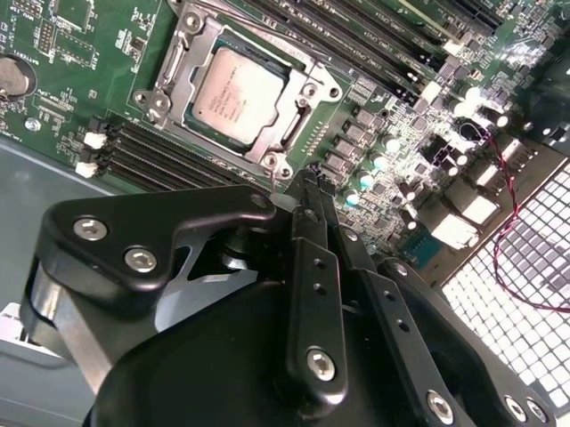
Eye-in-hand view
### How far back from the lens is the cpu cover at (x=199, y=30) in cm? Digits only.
17.7

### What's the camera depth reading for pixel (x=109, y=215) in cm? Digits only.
7.8

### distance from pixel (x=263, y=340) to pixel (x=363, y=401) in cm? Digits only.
2.3

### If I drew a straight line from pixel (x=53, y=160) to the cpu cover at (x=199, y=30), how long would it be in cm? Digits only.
12.5

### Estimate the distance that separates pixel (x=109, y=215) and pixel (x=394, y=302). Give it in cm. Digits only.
7.1

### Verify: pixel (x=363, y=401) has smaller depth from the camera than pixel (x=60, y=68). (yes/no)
yes

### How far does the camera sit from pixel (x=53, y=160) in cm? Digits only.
21.9

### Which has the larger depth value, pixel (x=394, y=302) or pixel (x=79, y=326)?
pixel (x=394, y=302)

